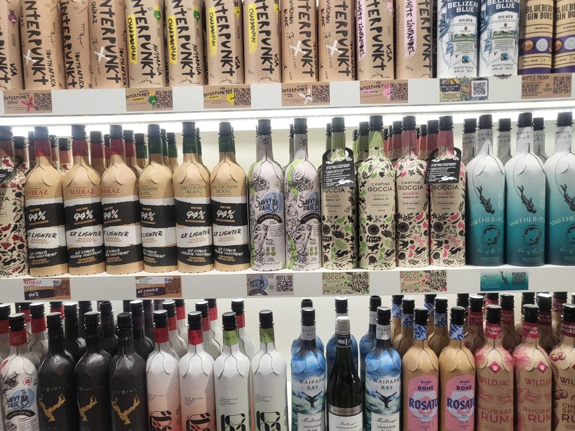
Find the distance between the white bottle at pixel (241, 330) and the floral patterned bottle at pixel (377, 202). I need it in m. 0.434 metres.
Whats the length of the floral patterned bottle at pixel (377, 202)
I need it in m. 0.310 metres.
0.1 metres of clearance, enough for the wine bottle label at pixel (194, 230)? Yes.
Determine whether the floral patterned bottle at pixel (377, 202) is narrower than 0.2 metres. Yes.
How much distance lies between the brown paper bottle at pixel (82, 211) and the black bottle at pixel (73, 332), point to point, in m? 0.290 metres.
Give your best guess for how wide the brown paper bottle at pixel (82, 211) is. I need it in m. 0.074 metres.
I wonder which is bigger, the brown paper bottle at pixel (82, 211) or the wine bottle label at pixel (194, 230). The brown paper bottle.
